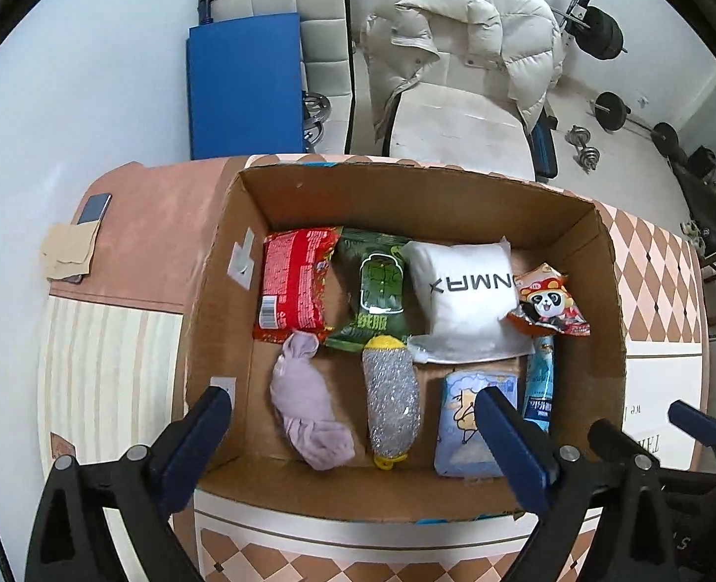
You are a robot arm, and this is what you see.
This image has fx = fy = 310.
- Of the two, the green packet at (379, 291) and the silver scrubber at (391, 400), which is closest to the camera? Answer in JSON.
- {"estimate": "silver scrubber"}
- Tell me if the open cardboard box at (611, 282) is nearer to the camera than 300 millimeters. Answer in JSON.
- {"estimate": true}
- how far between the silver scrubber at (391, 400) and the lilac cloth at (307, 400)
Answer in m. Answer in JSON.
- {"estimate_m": 0.069}
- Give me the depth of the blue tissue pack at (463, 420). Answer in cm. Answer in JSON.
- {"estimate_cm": 23.5}
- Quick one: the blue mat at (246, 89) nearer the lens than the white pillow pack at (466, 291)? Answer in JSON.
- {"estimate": false}
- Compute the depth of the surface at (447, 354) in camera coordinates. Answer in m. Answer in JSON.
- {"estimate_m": 0.254}
